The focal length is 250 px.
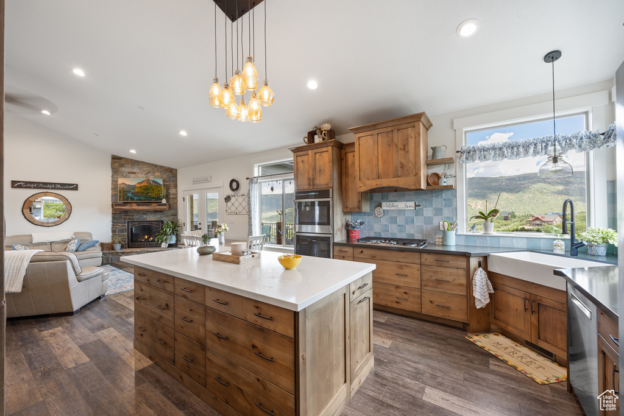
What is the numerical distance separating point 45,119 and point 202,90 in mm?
5081

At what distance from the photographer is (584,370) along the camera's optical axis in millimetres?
1444

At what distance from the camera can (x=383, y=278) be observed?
310 centimetres

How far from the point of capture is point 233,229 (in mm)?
6055

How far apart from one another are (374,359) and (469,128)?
116 inches

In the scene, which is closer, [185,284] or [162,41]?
[185,284]

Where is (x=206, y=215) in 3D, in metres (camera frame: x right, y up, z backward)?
(-2.89, -0.22, -6.77)

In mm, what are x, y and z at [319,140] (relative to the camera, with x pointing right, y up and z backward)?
(119, 1059, -3855)

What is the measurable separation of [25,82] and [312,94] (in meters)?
5.02

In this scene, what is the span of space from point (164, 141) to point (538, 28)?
647 cm

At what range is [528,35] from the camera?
2.11 metres

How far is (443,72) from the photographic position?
2635 mm

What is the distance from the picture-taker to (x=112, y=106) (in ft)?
14.8

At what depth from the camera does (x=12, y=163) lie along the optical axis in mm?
5812

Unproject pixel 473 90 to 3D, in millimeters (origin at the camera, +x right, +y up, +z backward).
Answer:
(1847, 1347, -2822)

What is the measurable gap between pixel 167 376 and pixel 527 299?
3136 millimetres

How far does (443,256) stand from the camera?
107 inches

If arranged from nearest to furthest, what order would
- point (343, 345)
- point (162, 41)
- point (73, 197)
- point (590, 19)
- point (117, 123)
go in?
point (343, 345) < point (590, 19) < point (162, 41) < point (117, 123) < point (73, 197)

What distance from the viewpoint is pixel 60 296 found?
122 inches

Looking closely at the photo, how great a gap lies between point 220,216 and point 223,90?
200 inches

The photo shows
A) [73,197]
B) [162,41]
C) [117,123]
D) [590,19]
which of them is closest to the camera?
[590,19]

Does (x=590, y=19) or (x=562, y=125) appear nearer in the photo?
(x=590, y=19)

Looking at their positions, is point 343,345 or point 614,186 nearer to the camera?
point 343,345
